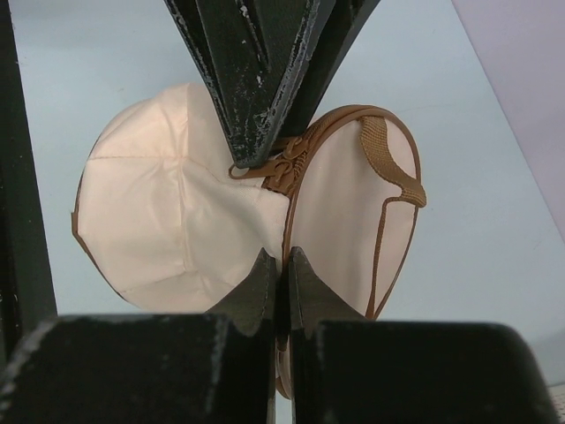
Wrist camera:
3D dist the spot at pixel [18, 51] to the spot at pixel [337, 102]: 387 mm.
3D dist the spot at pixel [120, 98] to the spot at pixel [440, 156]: 449 mm.
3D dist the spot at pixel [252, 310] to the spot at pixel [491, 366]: 56 mm.
